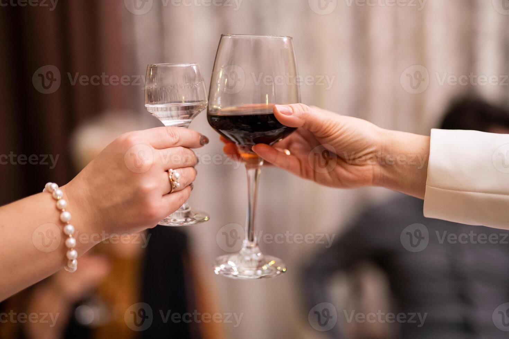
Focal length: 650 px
The pearl bracelet at pixel 67,227 — how long is it? -> I make the pearl bracelet at pixel 67,227 about 7.5 centimetres.
Distance of the pearl bracelet at pixel 67,227 from the lens? -> The camera is 52.8 centimetres from the pearl bracelet at pixel 67,227.
